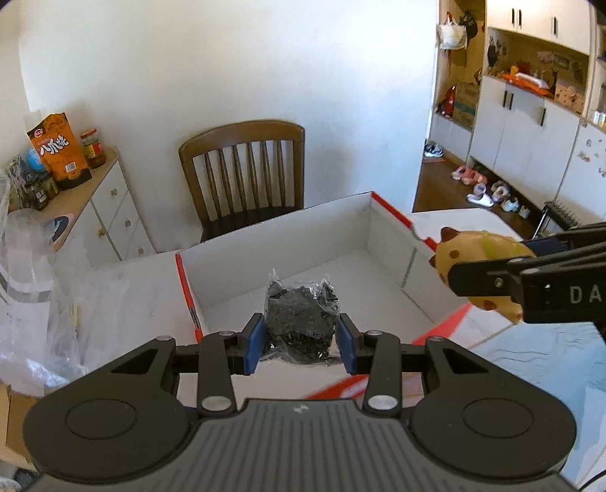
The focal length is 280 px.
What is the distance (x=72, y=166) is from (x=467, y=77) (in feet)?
10.11

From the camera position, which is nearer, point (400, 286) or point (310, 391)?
point (310, 391)

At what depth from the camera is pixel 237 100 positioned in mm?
871

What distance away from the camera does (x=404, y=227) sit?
1.170 feet

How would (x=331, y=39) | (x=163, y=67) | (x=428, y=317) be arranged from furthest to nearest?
(x=331, y=39) > (x=163, y=67) > (x=428, y=317)

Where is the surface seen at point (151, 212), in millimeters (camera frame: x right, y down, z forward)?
(-619, -166, 1060)

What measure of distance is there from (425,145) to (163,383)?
118.78 inches

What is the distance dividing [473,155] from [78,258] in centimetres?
278.7

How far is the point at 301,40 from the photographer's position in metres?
0.77

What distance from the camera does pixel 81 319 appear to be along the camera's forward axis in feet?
1.14

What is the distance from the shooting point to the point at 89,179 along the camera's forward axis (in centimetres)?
71.4

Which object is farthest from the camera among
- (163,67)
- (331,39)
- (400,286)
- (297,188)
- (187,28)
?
(297,188)

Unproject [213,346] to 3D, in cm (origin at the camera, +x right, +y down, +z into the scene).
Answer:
(-3.0, 3.2, 9.0)

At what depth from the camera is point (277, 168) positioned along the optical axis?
1.06 metres

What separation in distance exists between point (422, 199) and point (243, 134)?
5.094 feet

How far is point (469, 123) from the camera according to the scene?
2043 millimetres

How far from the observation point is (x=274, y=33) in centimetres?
73.2

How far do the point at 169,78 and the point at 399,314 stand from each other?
37.81 inches

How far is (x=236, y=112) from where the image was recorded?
898 mm

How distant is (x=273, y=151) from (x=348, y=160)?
0.33 metres

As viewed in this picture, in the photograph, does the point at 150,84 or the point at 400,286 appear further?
the point at 150,84

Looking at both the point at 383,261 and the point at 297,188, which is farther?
the point at 297,188

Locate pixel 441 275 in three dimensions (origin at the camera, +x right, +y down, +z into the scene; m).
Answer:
(0.084, 0.014, 0.154)
